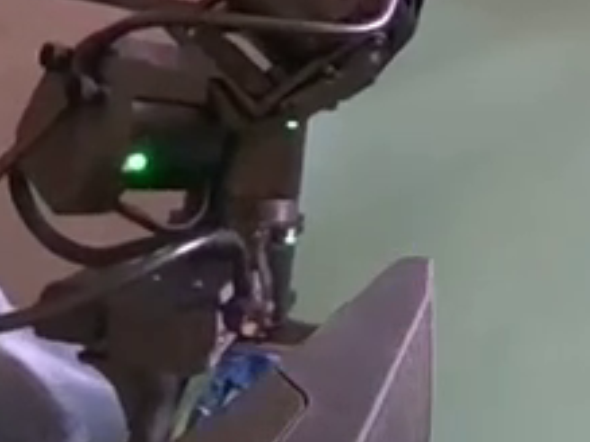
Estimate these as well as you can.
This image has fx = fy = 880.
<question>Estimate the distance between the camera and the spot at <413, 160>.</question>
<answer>Roughly 0.651 m</answer>
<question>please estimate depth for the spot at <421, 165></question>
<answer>Roughly 0.647 m</answer>
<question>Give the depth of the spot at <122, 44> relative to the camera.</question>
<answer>Roughly 0.386 m</answer>
